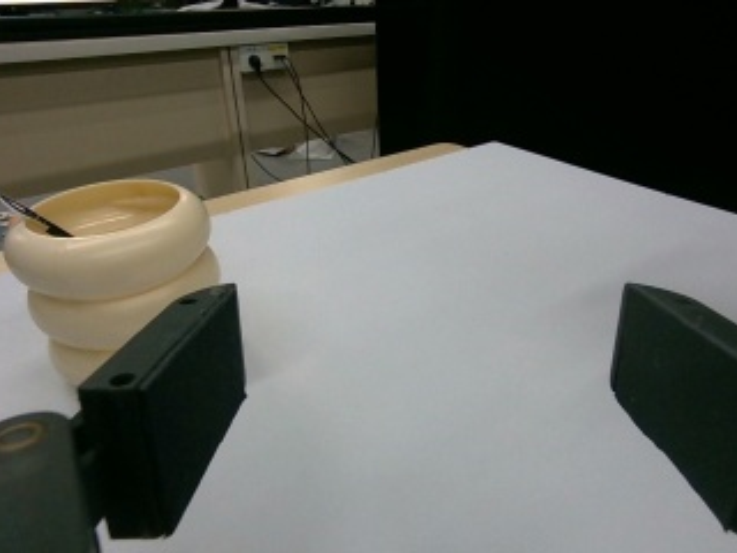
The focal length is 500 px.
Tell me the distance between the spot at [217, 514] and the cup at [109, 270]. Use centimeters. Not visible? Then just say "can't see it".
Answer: 12 cm
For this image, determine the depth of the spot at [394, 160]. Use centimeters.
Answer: 71 cm
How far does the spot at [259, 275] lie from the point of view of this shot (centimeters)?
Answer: 40 cm
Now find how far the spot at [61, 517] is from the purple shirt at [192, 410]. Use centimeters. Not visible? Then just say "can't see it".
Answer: can't see it
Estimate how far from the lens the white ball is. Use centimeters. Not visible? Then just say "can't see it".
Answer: can't see it
